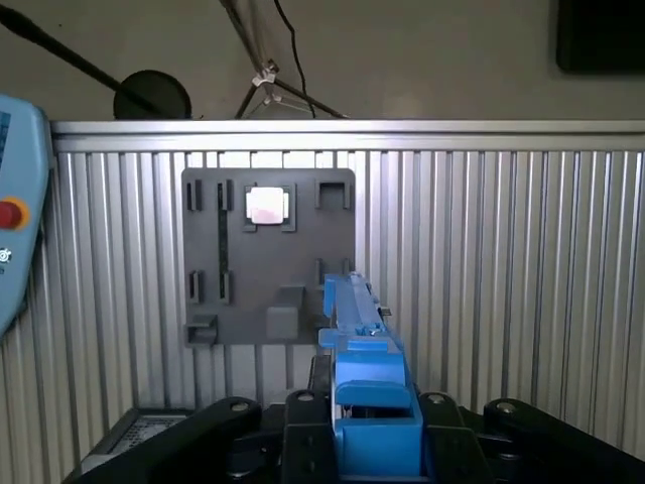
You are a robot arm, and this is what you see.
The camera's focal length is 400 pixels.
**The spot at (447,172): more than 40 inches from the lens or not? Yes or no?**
no

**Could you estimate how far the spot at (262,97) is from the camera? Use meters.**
~1.224 meters

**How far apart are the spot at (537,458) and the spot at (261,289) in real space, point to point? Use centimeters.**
~40.1 centimeters

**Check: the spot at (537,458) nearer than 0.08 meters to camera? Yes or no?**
no

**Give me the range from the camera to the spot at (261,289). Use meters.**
~0.484 meters

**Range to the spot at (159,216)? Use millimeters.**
~483 millimeters

